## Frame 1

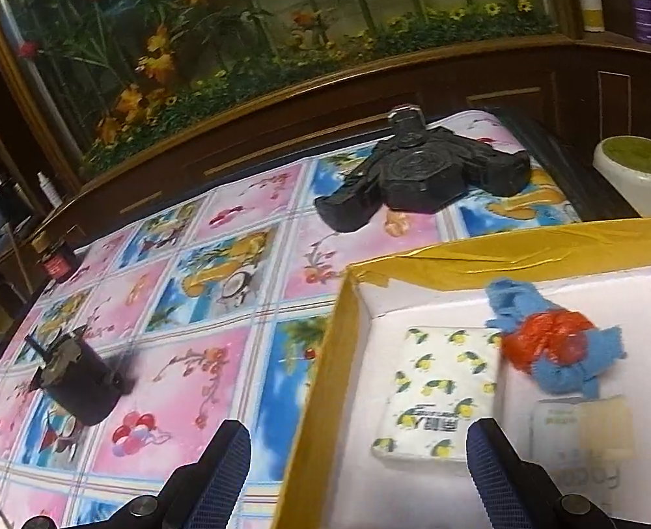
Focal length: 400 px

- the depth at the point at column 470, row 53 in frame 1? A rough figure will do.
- About 951 millimeters
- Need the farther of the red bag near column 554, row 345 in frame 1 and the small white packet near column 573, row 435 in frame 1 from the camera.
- The red bag
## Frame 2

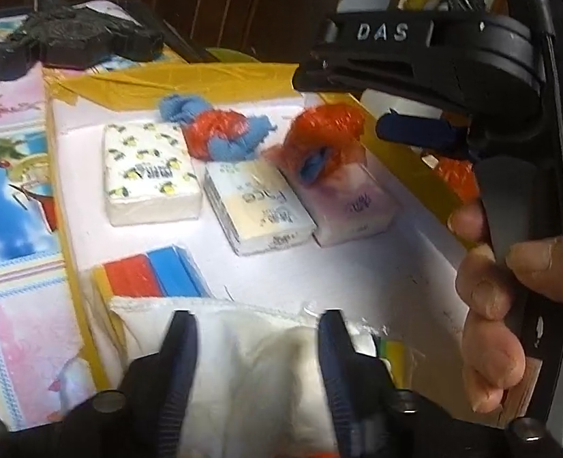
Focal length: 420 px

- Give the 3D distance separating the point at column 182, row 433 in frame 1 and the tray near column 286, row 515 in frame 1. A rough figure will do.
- About 128 millimeters
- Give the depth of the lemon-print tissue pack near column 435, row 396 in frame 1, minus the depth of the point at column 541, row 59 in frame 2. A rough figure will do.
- 69 millimeters
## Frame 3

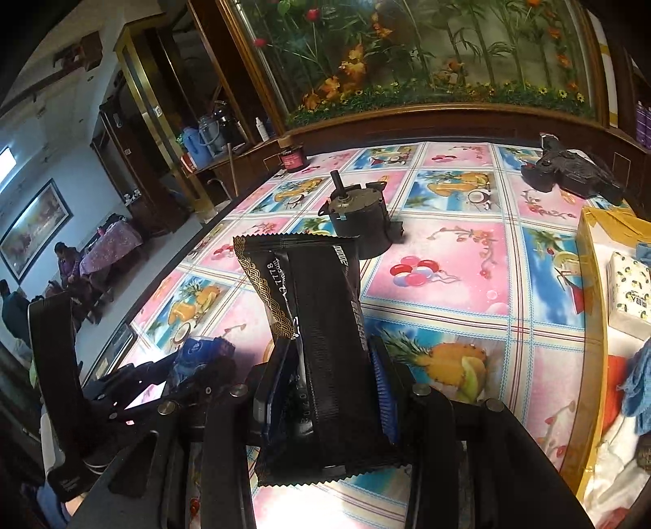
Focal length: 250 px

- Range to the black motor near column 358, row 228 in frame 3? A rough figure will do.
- About 228 millimeters
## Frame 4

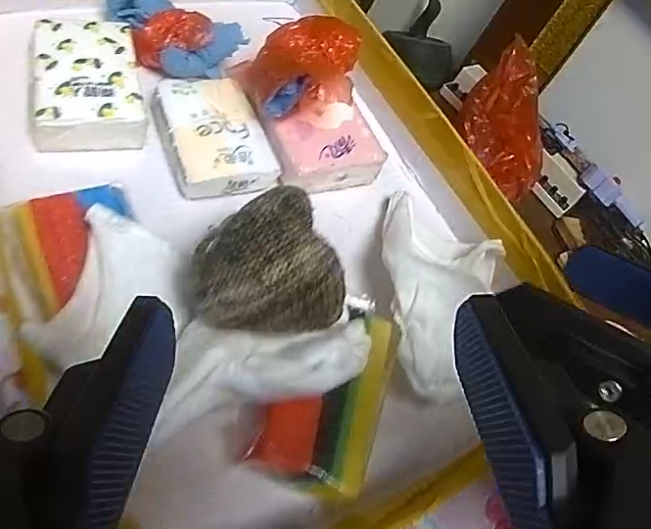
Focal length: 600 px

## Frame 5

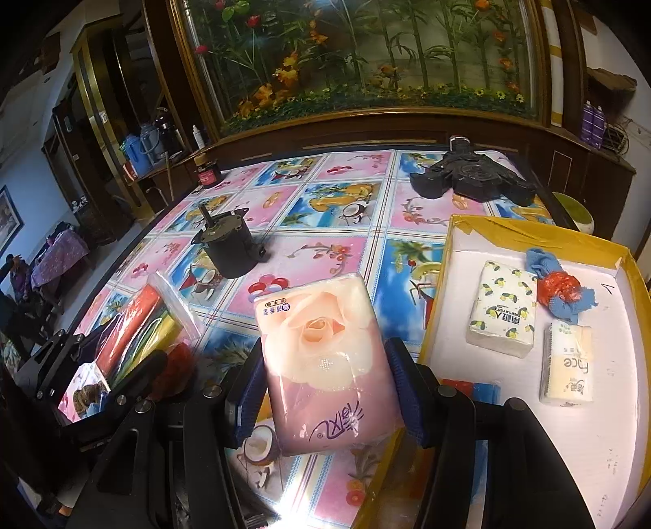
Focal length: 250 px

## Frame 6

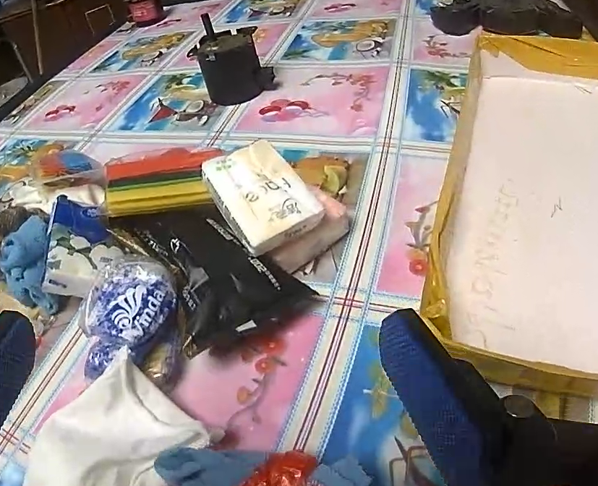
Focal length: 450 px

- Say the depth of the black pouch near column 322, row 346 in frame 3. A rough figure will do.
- About 103 millimeters
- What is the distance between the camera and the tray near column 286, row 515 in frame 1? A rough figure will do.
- About 142 millimeters
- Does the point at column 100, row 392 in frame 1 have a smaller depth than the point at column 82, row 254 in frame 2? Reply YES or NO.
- NO
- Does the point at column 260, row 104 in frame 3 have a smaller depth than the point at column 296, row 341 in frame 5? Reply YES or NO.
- NO
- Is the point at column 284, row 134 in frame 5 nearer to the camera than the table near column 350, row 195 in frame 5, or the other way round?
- The table near column 350, row 195 in frame 5
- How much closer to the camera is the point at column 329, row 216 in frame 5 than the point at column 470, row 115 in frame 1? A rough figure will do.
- 135 millimeters
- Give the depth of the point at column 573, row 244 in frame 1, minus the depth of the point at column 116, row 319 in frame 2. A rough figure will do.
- 33 millimeters
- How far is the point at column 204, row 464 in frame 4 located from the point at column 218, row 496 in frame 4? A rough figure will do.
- About 13 millimeters
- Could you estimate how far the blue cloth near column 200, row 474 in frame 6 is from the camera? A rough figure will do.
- About 202 millimeters
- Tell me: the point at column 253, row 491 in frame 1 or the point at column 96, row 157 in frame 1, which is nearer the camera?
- The point at column 253, row 491 in frame 1
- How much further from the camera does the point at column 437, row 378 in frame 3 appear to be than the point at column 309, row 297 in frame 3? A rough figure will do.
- About 30 millimeters
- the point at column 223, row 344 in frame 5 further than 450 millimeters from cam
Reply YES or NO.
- NO
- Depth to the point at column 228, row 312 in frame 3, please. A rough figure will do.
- About 267 millimeters
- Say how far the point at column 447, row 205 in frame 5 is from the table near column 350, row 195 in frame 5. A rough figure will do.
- About 140 millimeters
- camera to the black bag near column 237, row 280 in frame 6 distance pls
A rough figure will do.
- About 254 millimeters
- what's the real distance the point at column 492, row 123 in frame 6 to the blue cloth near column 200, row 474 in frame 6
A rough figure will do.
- About 325 millimeters
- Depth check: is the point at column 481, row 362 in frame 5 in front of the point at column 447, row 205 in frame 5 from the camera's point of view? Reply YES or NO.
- YES
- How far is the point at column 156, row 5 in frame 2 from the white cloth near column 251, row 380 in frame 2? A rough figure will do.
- About 1321 millimeters
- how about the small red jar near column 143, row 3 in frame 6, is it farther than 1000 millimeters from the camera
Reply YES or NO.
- NO
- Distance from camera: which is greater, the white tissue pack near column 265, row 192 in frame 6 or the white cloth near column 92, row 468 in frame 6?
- The white tissue pack
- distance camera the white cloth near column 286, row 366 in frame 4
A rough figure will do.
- About 203 millimeters
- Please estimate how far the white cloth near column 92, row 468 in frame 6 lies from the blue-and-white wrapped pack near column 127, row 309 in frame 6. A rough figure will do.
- About 99 millimeters
